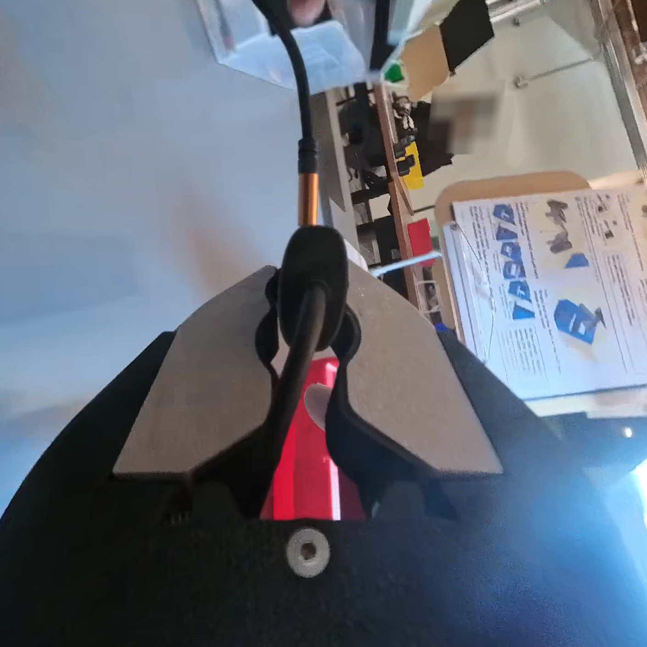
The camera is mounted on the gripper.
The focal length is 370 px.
Tell me how far it is between the point at (367, 350) and the point at (518, 26). (Unit: m) Return JSON.

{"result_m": 5.98}

the camera and the point at (518, 26) less than 2 m apart? Return JSON.

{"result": false}

Depth estimate for the point at (383, 223), please. (Unit: m) Return JSON.

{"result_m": 1.80}

Let me know the depth of the point at (367, 350). (Unit: m) Return JSON.

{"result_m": 0.09}

Give the 3D distance separating the point at (398, 175) and the point at (471, 320). (Unit: m) Return JSON.

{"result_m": 1.50}

